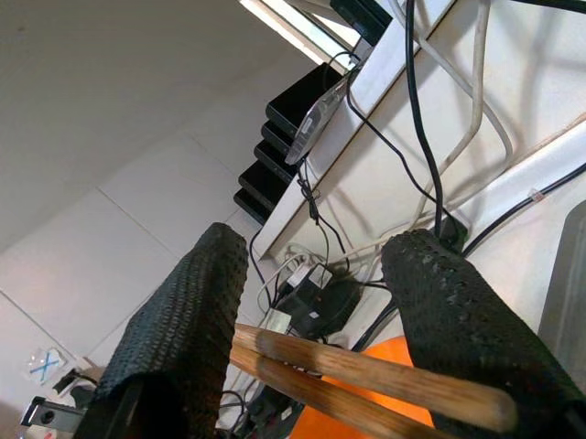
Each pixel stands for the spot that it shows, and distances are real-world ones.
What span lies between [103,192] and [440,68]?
0.82 metres

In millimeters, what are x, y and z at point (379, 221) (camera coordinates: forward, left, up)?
(596, -143, -13)

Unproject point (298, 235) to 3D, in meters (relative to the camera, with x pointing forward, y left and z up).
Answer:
(0.797, -0.016, -0.047)

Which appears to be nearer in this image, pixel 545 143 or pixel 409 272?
pixel 409 272

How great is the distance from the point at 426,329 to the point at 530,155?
396mm

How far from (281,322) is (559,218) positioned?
0.51 m

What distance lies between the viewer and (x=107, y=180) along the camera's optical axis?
3.004ft

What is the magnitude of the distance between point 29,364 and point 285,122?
72.5cm

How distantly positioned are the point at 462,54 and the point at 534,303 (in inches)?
9.48

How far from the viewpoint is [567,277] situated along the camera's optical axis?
26.9 centimetres

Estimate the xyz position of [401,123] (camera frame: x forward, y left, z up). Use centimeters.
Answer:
(45.4, -13.6, 11.3)

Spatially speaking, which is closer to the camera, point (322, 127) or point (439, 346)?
point (439, 346)

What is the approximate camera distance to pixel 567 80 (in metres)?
0.33

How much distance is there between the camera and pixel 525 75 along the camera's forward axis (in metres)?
0.34

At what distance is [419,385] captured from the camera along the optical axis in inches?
2.47

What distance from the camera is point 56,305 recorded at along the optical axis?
2.645 ft

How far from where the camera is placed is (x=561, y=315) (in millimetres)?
250

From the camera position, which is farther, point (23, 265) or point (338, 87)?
point (23, 265)

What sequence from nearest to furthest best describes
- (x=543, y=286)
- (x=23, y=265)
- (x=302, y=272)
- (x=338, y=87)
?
(x=543, y=286) → (x=338, y=87) → (x=302, y=272) → (x=23, y=265)

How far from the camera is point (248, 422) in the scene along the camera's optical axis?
0.60 metres

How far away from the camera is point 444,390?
59mm

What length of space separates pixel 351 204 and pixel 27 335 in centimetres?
73.7

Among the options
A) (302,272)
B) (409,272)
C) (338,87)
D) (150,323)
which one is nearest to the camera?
(150,323)
